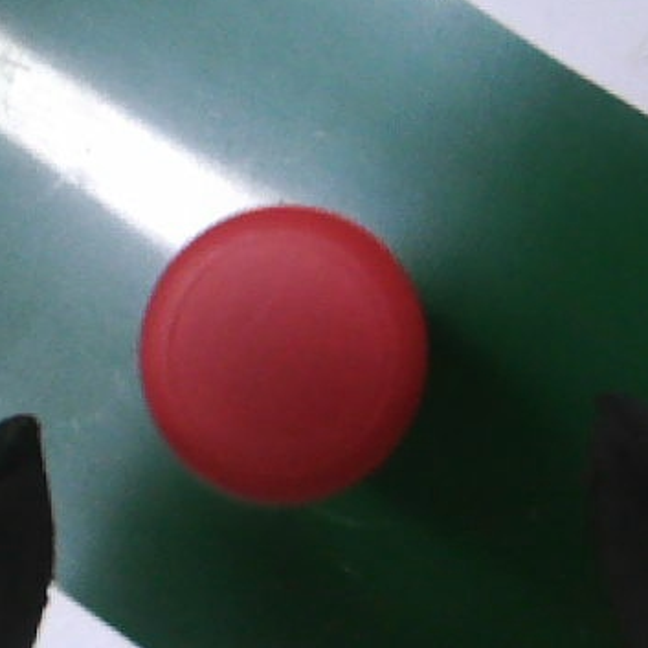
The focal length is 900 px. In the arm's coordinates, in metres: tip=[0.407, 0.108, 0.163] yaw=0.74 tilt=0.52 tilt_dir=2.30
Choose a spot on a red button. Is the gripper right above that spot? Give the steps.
Red button: at (285, 335)
Spot straight below the gripper: (333, 478)
Offset right in the picture ~ -0.006 m
Offset up in the picture ~ 0.017 m
Picture right, in the arm's axes = (cos(yaw), sin(yaw)) = (cos(0.74), sin(0.74)) = (0.738, 0.674)
Picture up, in the arm's axes = (-sin(yaw), cos(yaw)) = (-0.674, 0.738)
Move = offset right * picture right + offset up * picture up = -0.006 * (0.738, 0.674) + 0.017 * (-0.674, 0.738) = (-0.016, 0.009) m
Goal = tip + move = (0.407, 0.108) + (-0.016, 0.009) = (0.391, 0.117) m
Distance to move = sqrt((-0.016)**2 + 0.009**2) = 0.018 m
Lined up (within 0.02 m)? 0.018 < 0.02, so yes
